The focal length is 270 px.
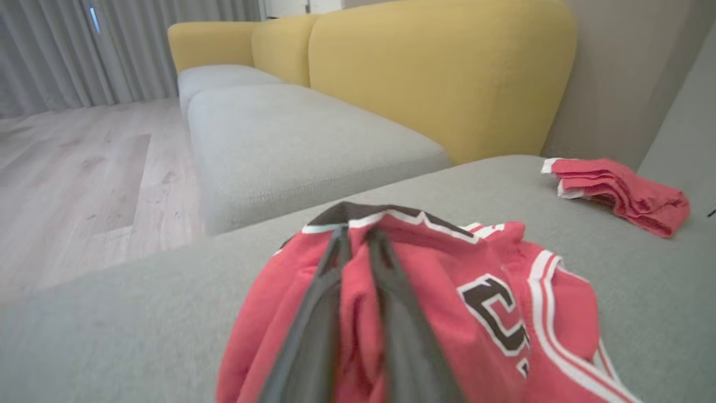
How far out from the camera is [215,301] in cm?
22.4

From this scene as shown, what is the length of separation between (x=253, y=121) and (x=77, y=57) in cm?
296.2

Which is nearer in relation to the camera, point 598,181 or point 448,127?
point 598,181

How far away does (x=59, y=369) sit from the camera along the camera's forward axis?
0.564 feet

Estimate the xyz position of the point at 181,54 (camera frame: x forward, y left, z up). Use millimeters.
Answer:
(2069, 1372, 1243)

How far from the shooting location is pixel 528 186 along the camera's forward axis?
419 mm

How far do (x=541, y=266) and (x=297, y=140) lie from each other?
21.07 inches

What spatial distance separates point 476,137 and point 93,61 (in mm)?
3419

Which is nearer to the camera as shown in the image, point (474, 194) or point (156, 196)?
point (474, 194)

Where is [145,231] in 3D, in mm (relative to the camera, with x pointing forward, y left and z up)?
(922, 732, -61)

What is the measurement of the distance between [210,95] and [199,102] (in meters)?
0.075

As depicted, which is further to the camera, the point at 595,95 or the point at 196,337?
the point at 595,95

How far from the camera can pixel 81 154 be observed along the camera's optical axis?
1489 mm

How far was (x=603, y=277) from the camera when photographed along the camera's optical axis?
0.252 m

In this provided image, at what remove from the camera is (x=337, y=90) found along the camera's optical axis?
120.6 cm

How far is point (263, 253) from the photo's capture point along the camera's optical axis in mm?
279

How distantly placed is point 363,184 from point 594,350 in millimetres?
458

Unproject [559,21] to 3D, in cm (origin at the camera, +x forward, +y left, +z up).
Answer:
(59.1, -45.6, 43.4)

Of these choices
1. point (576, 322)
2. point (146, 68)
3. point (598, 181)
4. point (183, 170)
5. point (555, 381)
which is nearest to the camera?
point (555, 381)

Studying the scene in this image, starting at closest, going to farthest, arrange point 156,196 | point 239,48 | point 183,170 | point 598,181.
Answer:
point 598,181 < point 156,196 < point 183,170 < point 239,48

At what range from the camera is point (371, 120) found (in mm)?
802

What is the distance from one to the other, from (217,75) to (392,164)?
1.530 m

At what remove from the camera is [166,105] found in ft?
8.199
